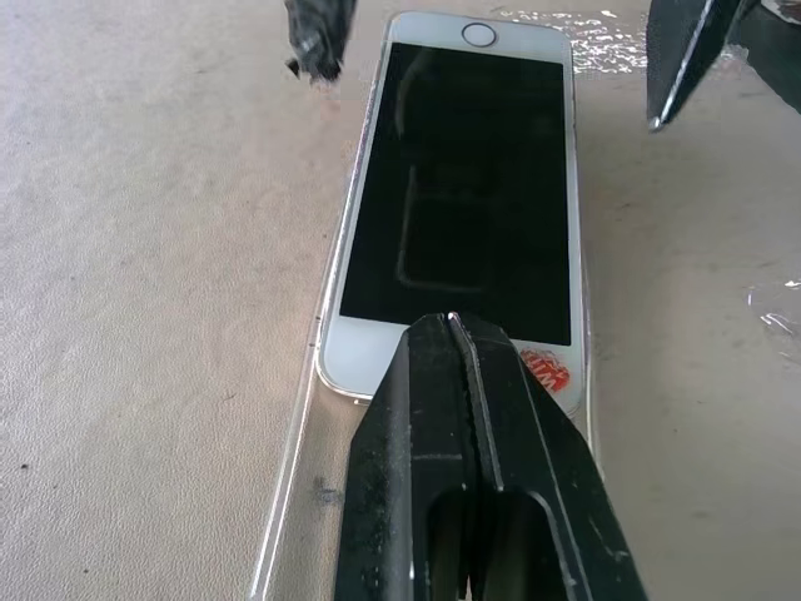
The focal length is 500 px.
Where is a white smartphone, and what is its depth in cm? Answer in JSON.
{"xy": [466, 188], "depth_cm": 12.1}
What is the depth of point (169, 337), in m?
0.114
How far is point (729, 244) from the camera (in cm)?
13.1
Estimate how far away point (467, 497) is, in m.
0.054
